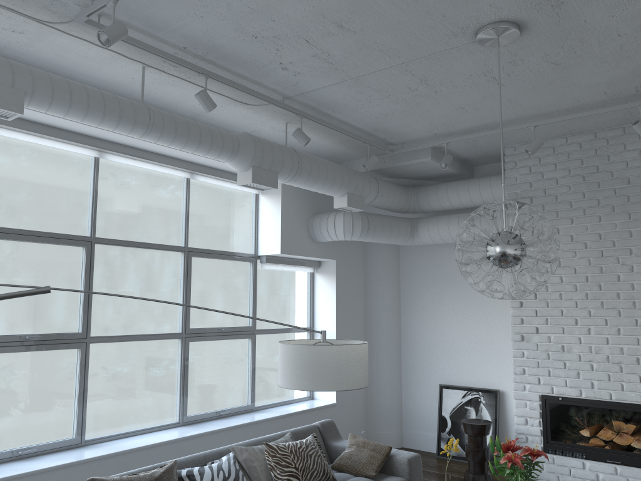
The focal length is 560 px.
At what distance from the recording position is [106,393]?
20568 mm

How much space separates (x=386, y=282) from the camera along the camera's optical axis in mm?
6668

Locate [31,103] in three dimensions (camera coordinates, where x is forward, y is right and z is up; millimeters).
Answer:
(3067, -1596, 756)

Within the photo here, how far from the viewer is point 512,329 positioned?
527 centimetres

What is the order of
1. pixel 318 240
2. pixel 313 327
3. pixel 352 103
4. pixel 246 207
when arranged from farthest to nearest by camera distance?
pixel 246 207
pixel 313 327
pixel 318 240
pixel 352 103

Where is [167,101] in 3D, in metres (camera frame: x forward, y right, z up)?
(4.33, -1.19, 1.09)

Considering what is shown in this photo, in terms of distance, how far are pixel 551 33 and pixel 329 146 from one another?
2627mm

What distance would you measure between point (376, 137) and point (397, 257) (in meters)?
1.97

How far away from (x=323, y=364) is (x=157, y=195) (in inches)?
891

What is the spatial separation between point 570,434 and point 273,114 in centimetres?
380

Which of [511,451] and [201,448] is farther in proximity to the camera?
[201,448]

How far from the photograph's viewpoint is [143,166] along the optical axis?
4.71 m

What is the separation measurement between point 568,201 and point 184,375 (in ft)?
12.5

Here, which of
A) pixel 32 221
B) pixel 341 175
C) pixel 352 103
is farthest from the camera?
pixel 32 221

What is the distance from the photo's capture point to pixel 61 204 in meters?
20.4

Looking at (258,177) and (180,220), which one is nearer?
(258,177)

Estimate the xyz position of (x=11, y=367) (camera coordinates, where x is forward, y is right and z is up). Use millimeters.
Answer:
(16854, -9379, -3868)

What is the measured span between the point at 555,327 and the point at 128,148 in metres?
4.04

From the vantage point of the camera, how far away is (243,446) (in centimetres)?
389

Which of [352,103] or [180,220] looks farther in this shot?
[180,220]

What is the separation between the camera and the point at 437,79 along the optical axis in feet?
12.8

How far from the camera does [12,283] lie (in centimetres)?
1820

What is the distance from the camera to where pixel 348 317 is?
6395mm
